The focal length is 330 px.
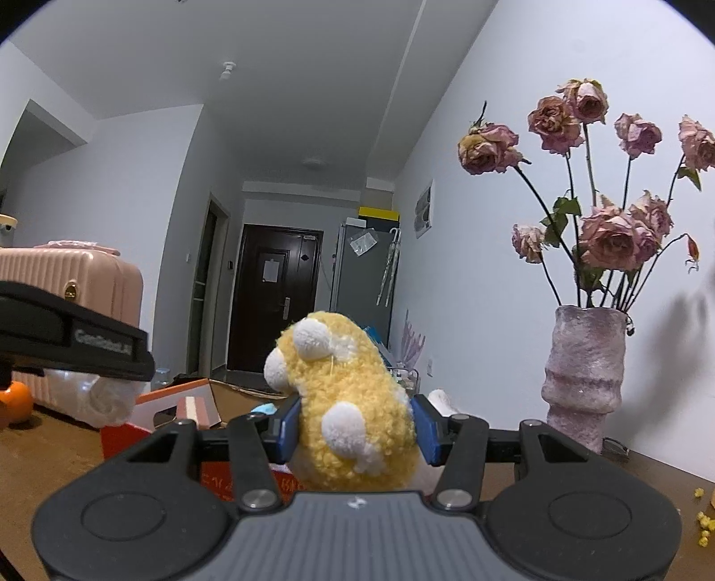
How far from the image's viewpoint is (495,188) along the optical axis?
1.20 meters

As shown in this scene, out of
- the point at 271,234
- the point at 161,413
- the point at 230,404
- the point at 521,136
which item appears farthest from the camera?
the point at 271,234

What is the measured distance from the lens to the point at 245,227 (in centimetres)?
457.6

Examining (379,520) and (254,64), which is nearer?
(379,520)

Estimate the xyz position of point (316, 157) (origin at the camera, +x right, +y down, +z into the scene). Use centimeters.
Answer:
(-48.9, -190.4, 349.2)

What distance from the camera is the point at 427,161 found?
7.481 feet

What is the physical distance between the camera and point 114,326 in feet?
0.31

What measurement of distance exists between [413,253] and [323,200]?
2576mm

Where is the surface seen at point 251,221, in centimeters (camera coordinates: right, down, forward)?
(-157.6, -148.4, 456.6)

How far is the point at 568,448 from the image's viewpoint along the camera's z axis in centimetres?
7.1

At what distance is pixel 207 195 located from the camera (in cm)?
307.8

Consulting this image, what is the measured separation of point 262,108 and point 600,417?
322.9cm

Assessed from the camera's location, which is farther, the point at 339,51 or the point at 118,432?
the point at 339,51

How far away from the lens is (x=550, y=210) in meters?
0.83

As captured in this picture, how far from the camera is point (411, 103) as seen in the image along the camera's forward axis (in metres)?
2.11

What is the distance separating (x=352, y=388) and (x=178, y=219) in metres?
3.01

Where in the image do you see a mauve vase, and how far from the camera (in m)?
[583,380], 0.380 m

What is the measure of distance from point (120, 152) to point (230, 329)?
9.619 feet
